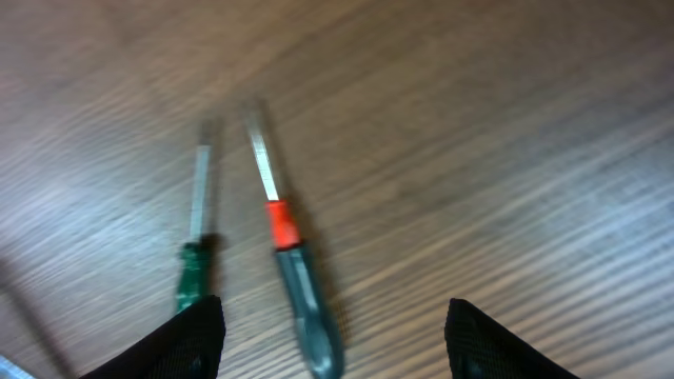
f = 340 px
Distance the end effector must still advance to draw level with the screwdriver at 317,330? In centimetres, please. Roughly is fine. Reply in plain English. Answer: The axial distance from the jaws to the screwdriver at 317,330 is 5 cm.
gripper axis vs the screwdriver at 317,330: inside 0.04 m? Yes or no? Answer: no
